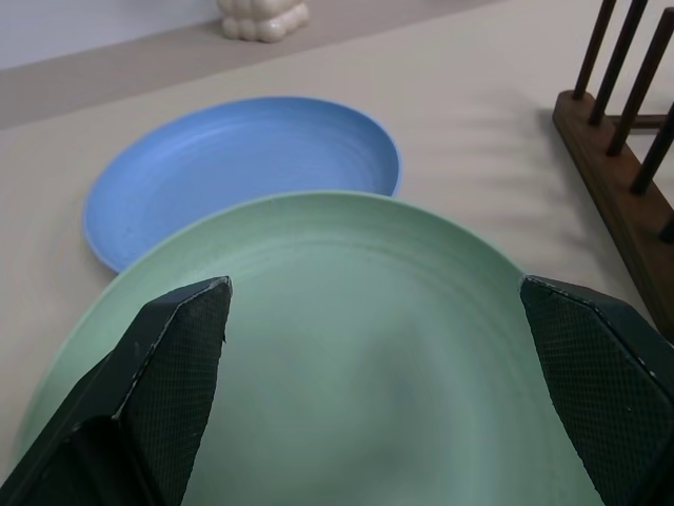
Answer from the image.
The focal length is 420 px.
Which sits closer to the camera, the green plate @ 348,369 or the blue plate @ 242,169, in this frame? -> The green plate.
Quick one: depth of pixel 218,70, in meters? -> Roughly 0.441 m.
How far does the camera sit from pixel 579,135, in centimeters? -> Roughly 26.4 cm.
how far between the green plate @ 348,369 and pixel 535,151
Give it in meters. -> Roughly 0.207 m.
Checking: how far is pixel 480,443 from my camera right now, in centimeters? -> Roughly 14.0 cm.
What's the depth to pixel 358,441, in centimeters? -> Roughly 14.2 cm.
